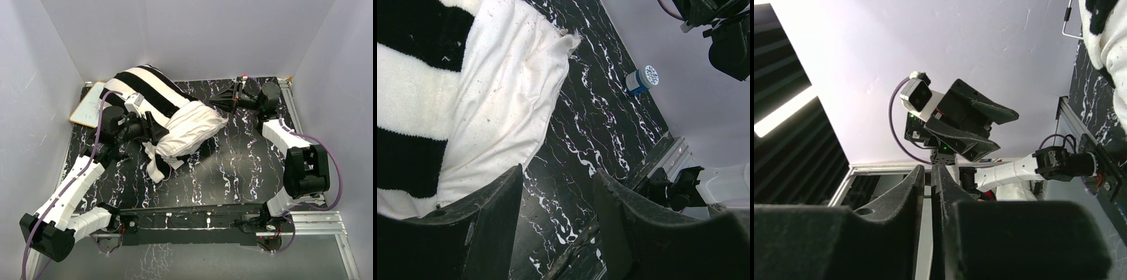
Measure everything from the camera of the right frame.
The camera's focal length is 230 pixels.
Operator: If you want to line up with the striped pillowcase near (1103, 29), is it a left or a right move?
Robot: right
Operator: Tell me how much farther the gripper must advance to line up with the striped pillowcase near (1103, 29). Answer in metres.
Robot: 0.131
